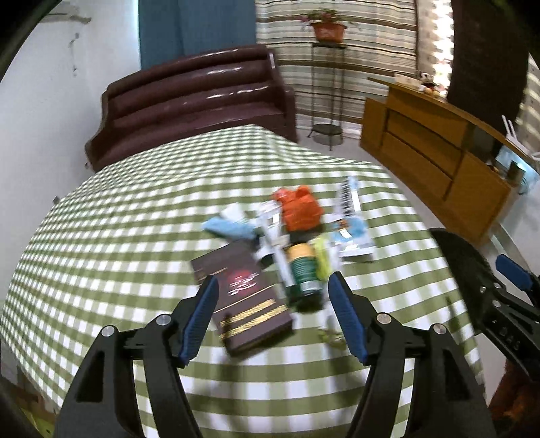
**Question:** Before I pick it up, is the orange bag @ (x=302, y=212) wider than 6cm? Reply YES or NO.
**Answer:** NO.

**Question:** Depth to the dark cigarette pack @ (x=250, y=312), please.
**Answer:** 13.4cm.

